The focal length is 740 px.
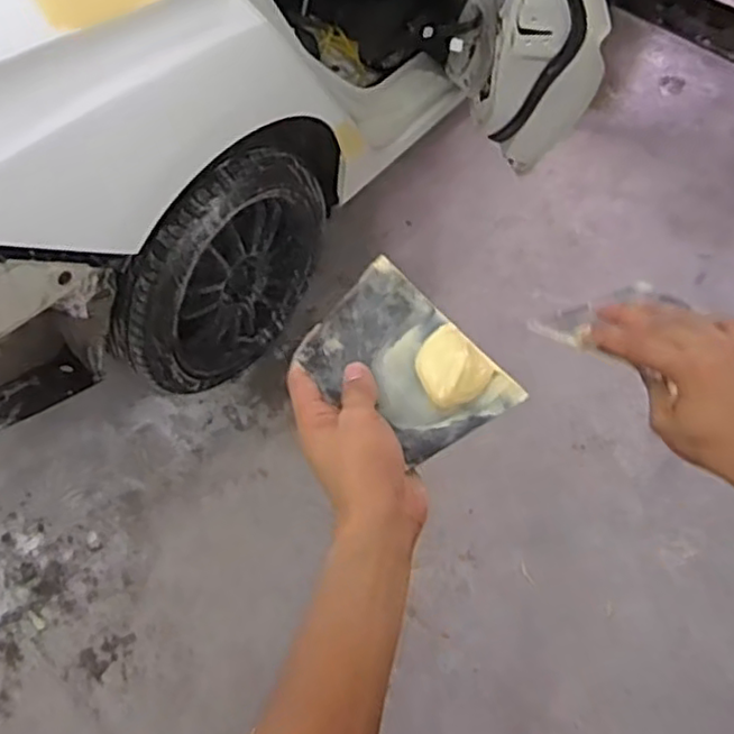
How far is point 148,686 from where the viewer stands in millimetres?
1528

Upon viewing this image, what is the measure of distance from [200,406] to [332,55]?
3.403 ft

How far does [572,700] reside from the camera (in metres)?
1.554

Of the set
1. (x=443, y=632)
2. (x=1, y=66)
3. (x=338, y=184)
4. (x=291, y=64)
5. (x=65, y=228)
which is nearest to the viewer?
(x=1, y=66)

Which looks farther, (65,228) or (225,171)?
(225,171)

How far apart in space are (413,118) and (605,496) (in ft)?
3.699

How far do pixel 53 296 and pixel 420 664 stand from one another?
3.396ft

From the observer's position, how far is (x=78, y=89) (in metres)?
1.106

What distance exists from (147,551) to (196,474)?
0.706 feet

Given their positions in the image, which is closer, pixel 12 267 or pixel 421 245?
pixel 12 267

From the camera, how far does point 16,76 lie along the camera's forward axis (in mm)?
1036

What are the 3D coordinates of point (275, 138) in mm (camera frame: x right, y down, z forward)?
(-224, -560, 1816)

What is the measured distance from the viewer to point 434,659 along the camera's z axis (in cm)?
156.9

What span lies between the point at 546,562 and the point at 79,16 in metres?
1.422

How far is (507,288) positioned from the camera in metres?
2.186

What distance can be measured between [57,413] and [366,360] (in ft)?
5.234

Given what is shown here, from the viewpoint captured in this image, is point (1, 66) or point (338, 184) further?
point (338, 184)

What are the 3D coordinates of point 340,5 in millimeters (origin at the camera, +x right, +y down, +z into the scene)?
(-74, -1019, 2084)

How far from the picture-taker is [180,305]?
5.075 feet

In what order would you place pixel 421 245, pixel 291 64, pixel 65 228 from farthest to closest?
1. pixel 421 245
2. pixel 291 64
3. pixel 65 228

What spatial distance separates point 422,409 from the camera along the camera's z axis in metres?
0.512

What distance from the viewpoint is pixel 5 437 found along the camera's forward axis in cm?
182.0

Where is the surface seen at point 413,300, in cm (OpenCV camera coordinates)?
(3.3, -4.8, 53.0)
